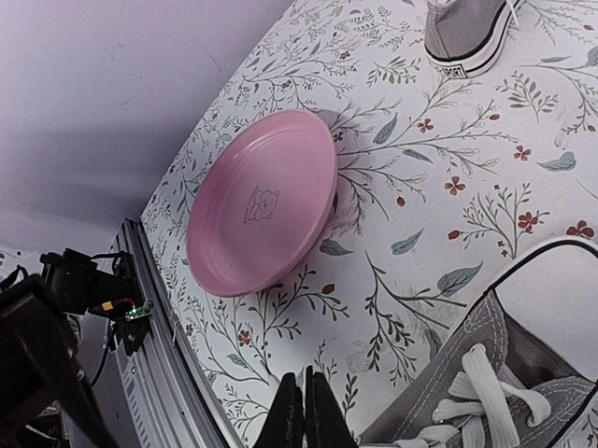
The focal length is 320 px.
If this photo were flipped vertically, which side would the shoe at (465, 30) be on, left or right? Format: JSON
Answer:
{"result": "right"}
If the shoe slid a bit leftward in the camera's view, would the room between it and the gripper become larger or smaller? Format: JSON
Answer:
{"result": "smaller"}
